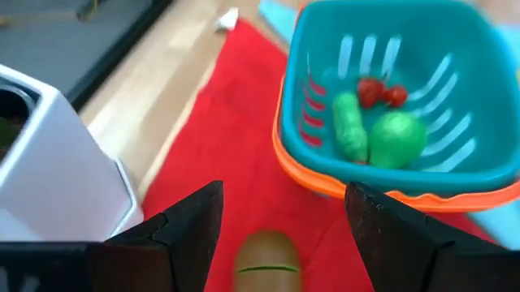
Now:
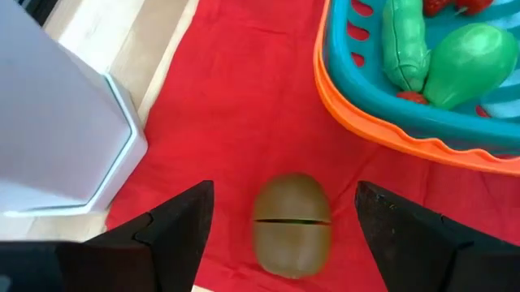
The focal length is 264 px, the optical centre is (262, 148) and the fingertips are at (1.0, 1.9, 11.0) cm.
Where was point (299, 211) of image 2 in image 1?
[274, 259]
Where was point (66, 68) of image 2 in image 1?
[89, 147]
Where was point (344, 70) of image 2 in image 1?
[293, 142]
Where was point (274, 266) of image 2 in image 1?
out of view
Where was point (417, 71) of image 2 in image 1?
[360, 146]
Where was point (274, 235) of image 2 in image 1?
[253, 281]
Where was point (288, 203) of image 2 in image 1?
[266, 252]
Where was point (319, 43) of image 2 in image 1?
[275, 125]
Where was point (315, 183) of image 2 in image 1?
[288, 238]
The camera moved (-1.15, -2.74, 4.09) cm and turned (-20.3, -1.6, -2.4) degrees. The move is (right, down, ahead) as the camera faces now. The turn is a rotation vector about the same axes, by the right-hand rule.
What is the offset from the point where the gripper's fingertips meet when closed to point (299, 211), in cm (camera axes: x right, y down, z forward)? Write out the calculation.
In image 1: (274, 259)
Lens distortion: small
Corrected for the turn = (274, 259) rotated by (20.3, 1.6, 2.4) degrees = (278, 160)
Shift in y = 160 - 211 = -51 px
Pixels from centre = 160 - 148 = 12 px
Depth = (focal length · move down - pixels from centre · move ahead) / shift = (264 · (-2.74) - 12 · 4.09) / (-51) = (-723.36 - 49.08) / (-51) = -772.44 / (-51) = 15.1 cm
Right of the camera = (x - centre x) · depth / focal length = (299 - 262) · 15.1 / 264 = 2.1 cm
Down from the camera = (y - centre y) · depth / focal length = (211 - 148) · 15.1 / 264 = 3.6 cm
Offset = (right, down, depth) - fingertips = (2.1, 3.6, 15.1) - (1.0, 1.9, 11.0) = (1.1, 1.7, 4.1) cm
Would closing now pinch that exact spot? no
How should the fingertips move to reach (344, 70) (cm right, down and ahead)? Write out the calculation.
In image 1: (293, 142)
Lens distortion: small
Corrected for the turn = (293, 142) rotated by (20.3, 1.6, 2.4) degrees = (305, 45)
Shift in x = 305 - 344 = -39 px
Pixels from centre = 305 - 262 = 43 px
Depth = (focal length · move right - pixels from centre · move ahead) / shift = (264 · (-1.15) - 43 · 4.09) / (-39) = (-303.6 - 175.87) / (-39) = -479.47 / (-39) = 12.3 cm
Right of the camera = (x - centre x) · depth / focal length = (344 - 262) · 12.3 / 264 = 3.8 cm
Down from the camera = (y - centre y) · depth / focal length = (70 - 148) · 12.3 / 264 = -3.6 cm
Offset = (right, down, depth) - fingertips = (3.8, -3.6, 12.3) - (1.0, 1.9, 11.0) = (2.8, -5.5, 1.3) cm
Would closing now pinch that exact spot? no
